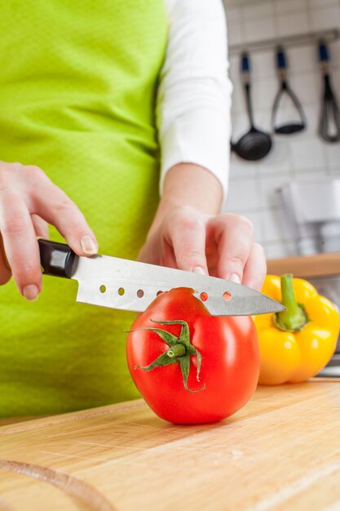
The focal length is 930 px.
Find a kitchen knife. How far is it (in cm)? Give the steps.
Position in the image: (146, 282)
Edge pixels: (41, 263), (283, 309)
Apparent size = √((283 − 41)² + (309 − 263)²) = 246 px
Actual size ≈ 17.0 cm
Distance = focal length × actual size / apparent size = 930 × 17.0 / 246 = 64.3 cm
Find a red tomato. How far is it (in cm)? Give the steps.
Position in the image: (207, 345)
Edge pixels: (137, 319), (248, 399)
Apparent size = √((248 − 137)² + (399 − 319)²) = 137 px
Actual size ≈ 9.0 cm
Distance = focal length × actual size / apparent size = 930 × 9.0 / 137 = 61.1 cm
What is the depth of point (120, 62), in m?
0.827
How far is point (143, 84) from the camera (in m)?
0.837
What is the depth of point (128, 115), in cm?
83.0
